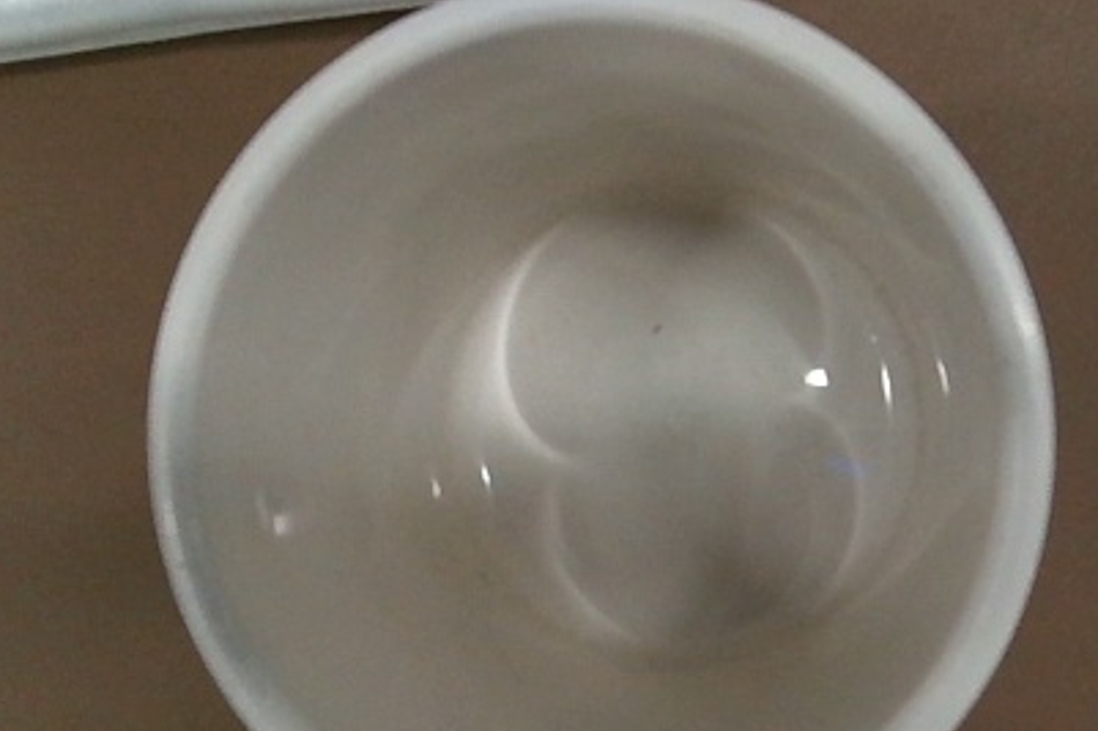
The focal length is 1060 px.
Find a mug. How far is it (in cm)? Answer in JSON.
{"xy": [601, 420], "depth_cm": 19.5}
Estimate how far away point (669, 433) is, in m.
0.19
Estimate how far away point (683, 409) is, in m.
0.19
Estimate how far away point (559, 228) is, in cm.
19.4
